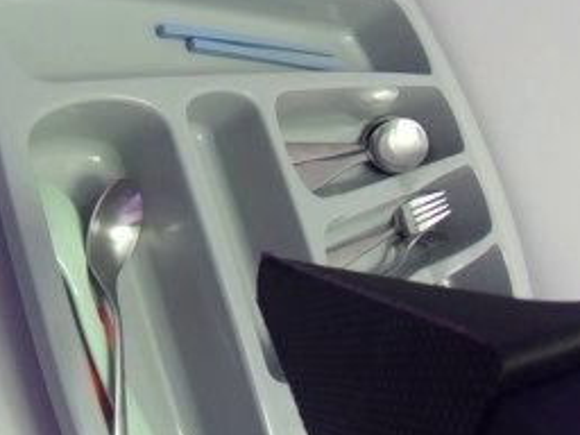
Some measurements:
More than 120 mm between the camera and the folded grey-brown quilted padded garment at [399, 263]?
I can't tell, because I don't see any folded grey-brown quilted padded garment.

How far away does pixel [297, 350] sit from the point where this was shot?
Roughly 97 mm from the viewpoint.

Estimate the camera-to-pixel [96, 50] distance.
Looks like 222 mm.

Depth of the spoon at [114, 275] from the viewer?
Roughly 189 mm.

